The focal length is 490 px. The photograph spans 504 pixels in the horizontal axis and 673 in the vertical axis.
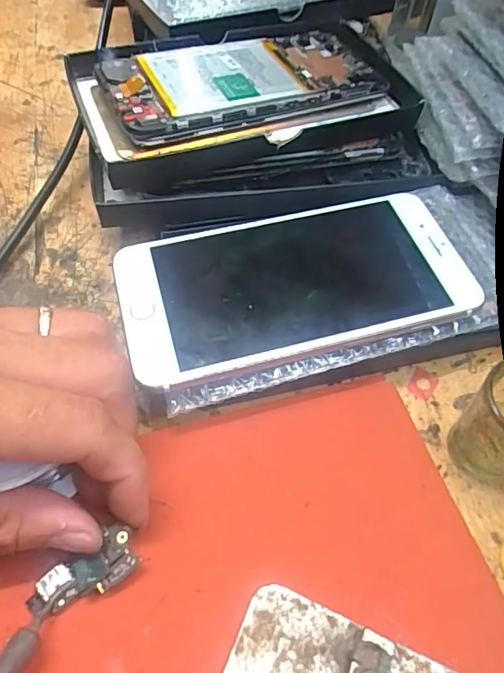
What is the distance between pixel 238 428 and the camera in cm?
20.9

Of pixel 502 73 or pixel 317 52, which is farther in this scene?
pixel 317 52

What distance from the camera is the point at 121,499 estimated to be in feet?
0.541

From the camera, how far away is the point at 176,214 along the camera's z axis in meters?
0.251

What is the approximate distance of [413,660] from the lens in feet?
0.537

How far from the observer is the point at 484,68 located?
0.245 metres

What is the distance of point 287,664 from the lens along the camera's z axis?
0.528ft

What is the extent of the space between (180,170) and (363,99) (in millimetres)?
118

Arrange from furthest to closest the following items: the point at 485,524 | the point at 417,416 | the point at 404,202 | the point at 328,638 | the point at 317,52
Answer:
the point at 317,52 > the point at 404,202 > the point at 417,416 > the point at 485,524 > the point at 328,638

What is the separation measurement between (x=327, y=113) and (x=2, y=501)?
245 millimetres

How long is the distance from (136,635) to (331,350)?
0.126 metres

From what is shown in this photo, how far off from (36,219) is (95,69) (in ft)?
0.291

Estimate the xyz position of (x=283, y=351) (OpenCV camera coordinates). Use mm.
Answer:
(13, 6, 201)

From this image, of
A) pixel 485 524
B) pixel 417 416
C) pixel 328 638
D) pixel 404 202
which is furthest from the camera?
pixel 404 202

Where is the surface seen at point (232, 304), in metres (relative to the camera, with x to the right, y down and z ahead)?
(-0.008, -0.014, 0.212)

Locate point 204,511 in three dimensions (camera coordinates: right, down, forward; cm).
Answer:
(-1.8, 6.7, 19.0)

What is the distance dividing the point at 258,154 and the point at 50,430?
0.580ft

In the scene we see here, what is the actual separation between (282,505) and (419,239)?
13.6cm

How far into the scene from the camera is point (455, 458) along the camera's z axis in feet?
0.697

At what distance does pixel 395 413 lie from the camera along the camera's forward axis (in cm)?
21.7

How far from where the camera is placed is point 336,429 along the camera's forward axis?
21.0 centimetres

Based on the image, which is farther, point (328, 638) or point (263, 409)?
point (263, 409)
